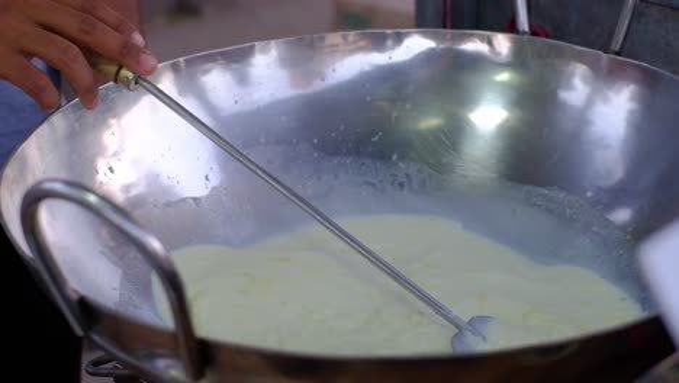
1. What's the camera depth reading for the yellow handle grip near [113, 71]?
107.2 centimetres
